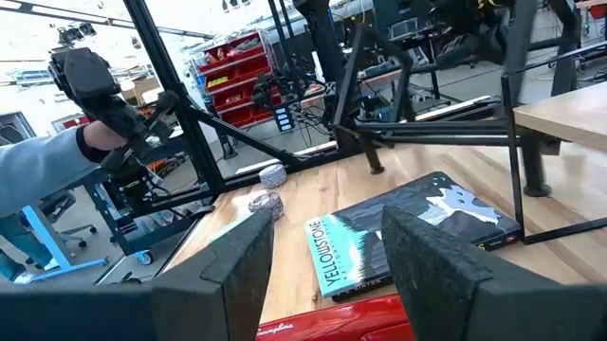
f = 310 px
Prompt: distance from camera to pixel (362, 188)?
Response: 0.569 m

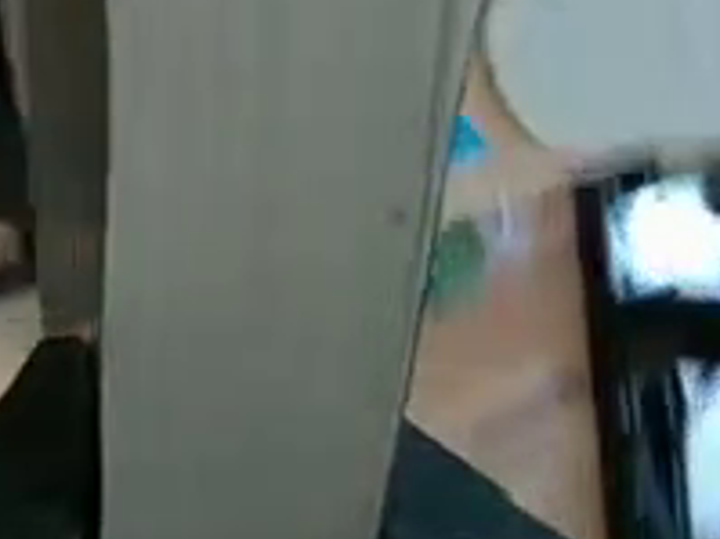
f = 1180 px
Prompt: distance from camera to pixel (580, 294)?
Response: 0.833 m

